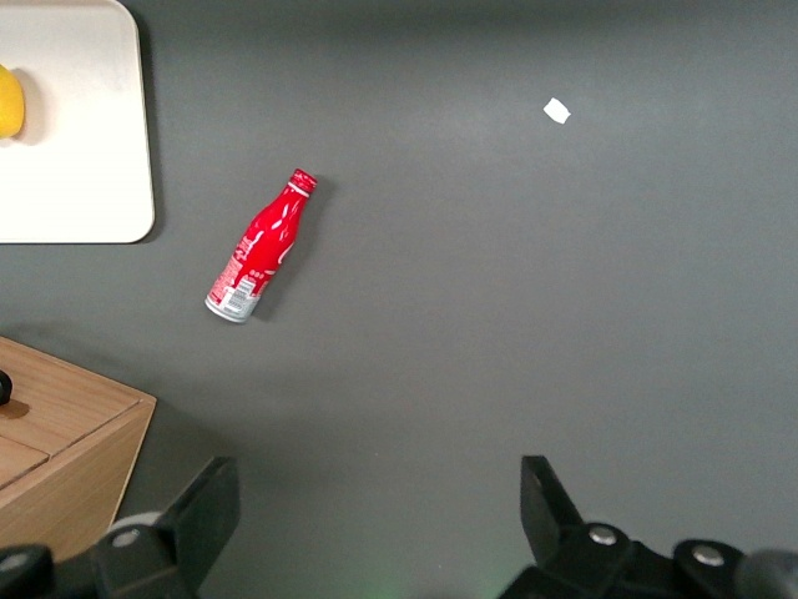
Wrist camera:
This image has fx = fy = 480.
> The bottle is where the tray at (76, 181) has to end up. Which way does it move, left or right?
right
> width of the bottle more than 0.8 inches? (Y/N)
Y
